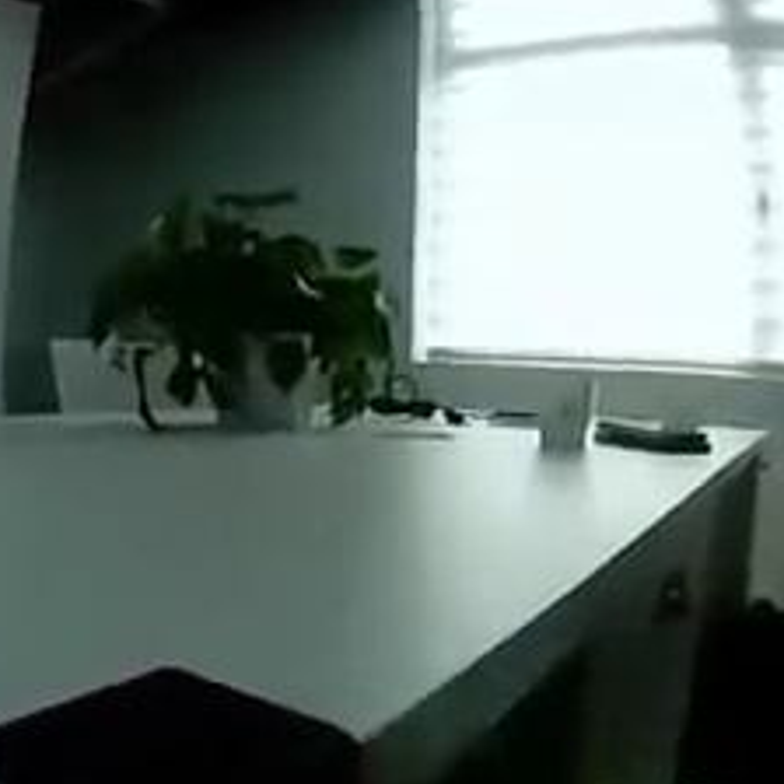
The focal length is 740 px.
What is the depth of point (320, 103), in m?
2.97
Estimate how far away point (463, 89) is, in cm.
263.7
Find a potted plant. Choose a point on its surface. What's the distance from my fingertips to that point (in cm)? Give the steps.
Where the fingertips would meet: at (353, 741), depth: about 12.4 cm
Potted plant: at (260, 316), depth: about 92.9 cm
Forward = object depth - fingertip depth = 92.9 - 12.4 = 80.5 cm
Right of the fingertips: about -13.6 cm
Down from the fingertips: about -23.4 cm
Straight-line distance = sqrt(forward^2 + right^2 + down^2) = sqrt(80.5^2 + (-13.6)^2 + (-23.4)^2) = 84.9 cm
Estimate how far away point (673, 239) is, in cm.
221.5
